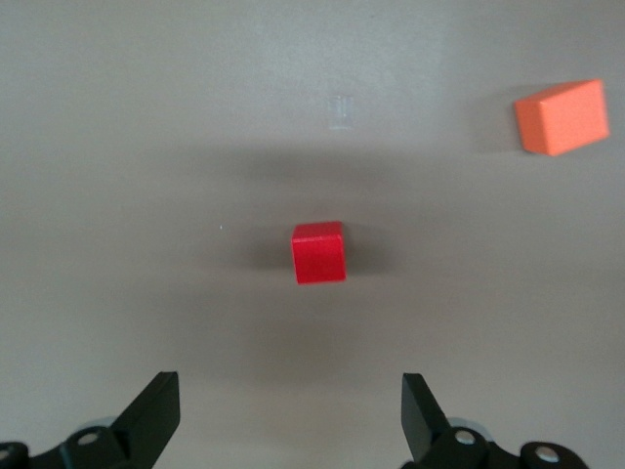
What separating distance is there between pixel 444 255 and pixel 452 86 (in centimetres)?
17.1

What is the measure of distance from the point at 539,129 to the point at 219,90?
29.5 cm

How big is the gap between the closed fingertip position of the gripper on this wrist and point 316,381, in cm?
32.9

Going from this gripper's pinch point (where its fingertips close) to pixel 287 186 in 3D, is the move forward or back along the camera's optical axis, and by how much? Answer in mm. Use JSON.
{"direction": "forward", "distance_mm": 228}

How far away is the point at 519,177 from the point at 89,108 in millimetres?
436

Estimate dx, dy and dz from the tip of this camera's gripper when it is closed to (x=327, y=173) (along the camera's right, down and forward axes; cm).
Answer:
(2.3, -12.9, 22.3)

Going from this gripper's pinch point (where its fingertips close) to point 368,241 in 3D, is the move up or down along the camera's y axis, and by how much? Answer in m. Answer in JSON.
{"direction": "up", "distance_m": 0.059}

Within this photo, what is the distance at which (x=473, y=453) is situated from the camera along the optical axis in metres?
0.097

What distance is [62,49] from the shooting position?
0.357 metres

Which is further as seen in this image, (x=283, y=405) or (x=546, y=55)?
(x=283, y=405)

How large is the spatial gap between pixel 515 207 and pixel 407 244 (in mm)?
116

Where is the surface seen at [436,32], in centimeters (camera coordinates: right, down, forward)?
(10.9, -18.7, 34.1)

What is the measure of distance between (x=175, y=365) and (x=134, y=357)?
0.052 metres

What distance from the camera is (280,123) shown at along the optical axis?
1.221 feet

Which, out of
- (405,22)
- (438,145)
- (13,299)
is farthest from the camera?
(13,299)

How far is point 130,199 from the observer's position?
40.4cm

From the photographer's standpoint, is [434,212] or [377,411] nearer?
[434,212]

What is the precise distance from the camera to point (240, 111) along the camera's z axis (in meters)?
0.370

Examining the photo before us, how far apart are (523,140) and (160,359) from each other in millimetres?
477

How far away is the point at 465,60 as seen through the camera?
0.347 metres

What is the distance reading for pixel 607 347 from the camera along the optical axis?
44.0 centimetres

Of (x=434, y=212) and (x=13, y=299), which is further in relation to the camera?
(x=13, y=299)

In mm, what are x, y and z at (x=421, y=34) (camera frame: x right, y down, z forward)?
(96, -185, 341)

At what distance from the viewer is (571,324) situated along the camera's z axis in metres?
0.432

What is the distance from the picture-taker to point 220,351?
1.519 ft

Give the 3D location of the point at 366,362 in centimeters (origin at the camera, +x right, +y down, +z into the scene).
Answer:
(6.2, 15.1, 46.0)

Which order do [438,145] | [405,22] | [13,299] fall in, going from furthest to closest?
1. [13,299]
2. [438,145]
3. [405,22]
